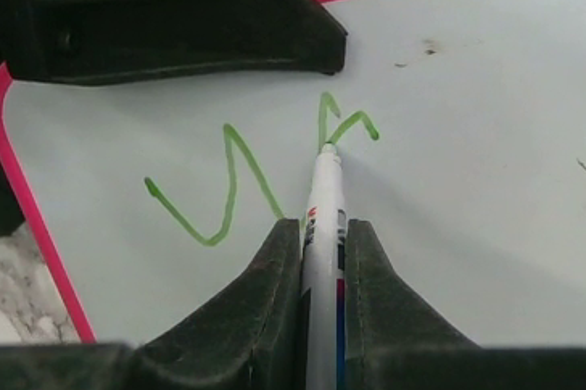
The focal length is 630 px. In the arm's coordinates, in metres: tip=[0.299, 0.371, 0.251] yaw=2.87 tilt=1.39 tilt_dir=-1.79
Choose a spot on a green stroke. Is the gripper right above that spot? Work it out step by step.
Green stroke: at (327, 105)
Where the gripper would land: (329, 237)
Error right in the image ≈ -0.005 m
Error up in the image ≈ 0.047 m
Image right, in the arm's axes = (cos(yaw), sin(yaw)) = (cos(2.87), sin(2.87)) = (-0.963, 0.268)
Image up, in the arm's axes = (-sin(yaw), cos(yaw)) = (-0.268, -0.963)
Move = error right · image right + error up · image up = -0.005 · (-0.963, 0.268) + 0.047 · (-0.268, -0.963) = (-0.008, -0.047) m
Goal = tip + move = (0.299, 0.371) + (-0.008, -0.047) = (0.291, 0.324) m
Length of the move = √((-0.008)² + (-0.047)²) = 0.048 m
Lined up (within 0.02 m)? 0.048 ≥ 0.02, so no
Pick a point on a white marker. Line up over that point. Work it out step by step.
White marker: at (321, 271)
Where the gripper would land: (329, 237)
Error right in the image ≈ 0.004 m
Error up in the image ≈ -0.014 m
Image right, in the arm's axes = (cos(yaw), sin(yaw)) = (cos(2.87), sin(2.87)) = (-0.963, 0.268)
Image up, in the arm's axes = (-sin(yaw), cos(yaw)) = (-0.268, -0.963)
Move = error right · image right + error up · image up = 0.004 · (-0.963, 0.268) + (-0.014) · (-0.268, -0.963) = (0.000, 0.015) m
Goal = tip + move = (0.299, 0.371) + (0.000, 0.015) = (0.299, 0.386) m
Length of the move = √(0.000² + 0.015²) = 0.015 m
Already lined up (within 0.02 m)? 0.015 < 0.02, so yes
